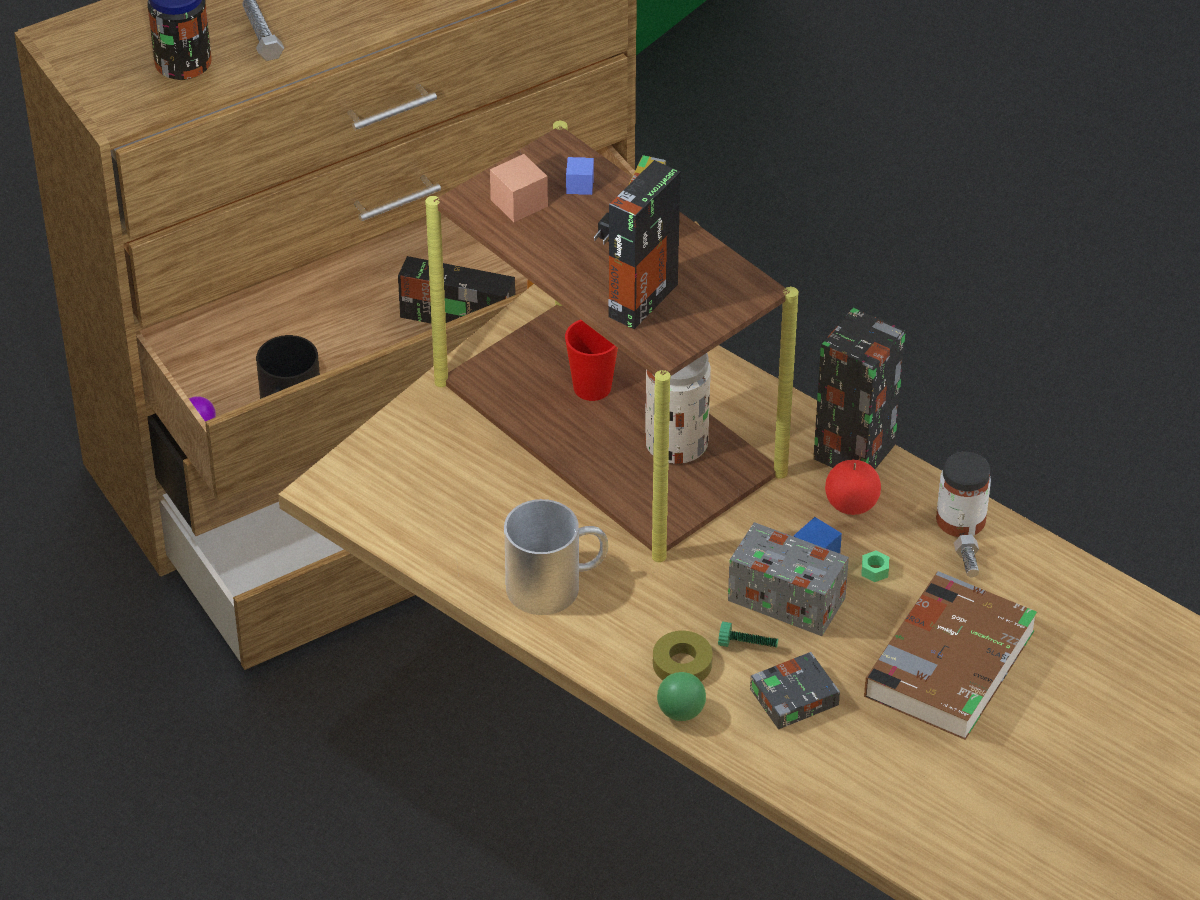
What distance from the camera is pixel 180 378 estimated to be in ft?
15.748

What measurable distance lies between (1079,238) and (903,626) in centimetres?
172.5

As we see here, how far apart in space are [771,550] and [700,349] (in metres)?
0.270

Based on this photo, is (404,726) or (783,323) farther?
(404,726)

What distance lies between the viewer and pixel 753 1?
5.953 metres

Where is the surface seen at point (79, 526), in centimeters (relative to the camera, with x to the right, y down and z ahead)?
(-78.6, 11.6, 507.6)

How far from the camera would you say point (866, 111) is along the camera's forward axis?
5.745 m

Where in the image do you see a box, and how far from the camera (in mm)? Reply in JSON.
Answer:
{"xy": [858, 390], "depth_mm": 4054}

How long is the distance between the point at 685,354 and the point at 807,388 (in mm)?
1428

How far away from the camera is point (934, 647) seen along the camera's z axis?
392.5 centimetres

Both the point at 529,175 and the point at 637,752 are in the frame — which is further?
the point at 637,752

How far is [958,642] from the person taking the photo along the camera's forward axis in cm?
393.0

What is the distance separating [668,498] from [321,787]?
876mm

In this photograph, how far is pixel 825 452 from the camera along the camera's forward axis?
13.655 feet

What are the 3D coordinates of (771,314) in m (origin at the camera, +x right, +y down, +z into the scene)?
(0.276, -0.218, 5.398)

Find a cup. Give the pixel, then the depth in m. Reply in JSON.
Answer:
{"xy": [590, 361], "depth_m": 4.178}

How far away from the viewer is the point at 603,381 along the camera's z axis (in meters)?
4.216

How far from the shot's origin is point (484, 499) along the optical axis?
4137mm

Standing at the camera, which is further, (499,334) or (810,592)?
(499,334)
